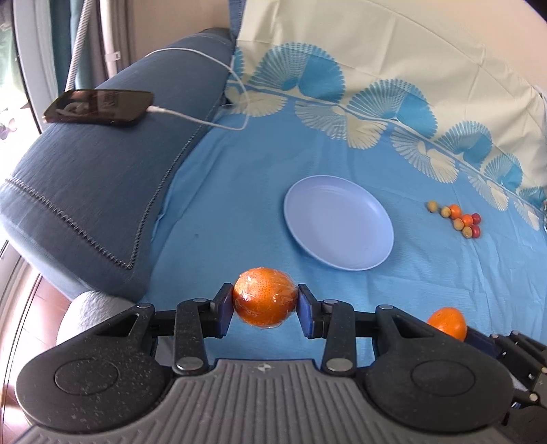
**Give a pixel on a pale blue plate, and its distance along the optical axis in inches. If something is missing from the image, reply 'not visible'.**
[338, 222], 16.3 inches

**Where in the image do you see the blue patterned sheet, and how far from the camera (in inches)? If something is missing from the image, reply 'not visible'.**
[239, 191], 16.6 inches

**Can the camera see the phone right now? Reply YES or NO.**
YES

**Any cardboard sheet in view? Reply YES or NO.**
NO

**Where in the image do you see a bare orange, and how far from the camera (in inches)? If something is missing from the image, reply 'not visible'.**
[448, 323], 5.6 inches

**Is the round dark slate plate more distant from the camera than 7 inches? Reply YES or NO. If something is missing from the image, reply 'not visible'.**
not visible

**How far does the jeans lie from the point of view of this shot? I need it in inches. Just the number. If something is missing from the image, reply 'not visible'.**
not visible

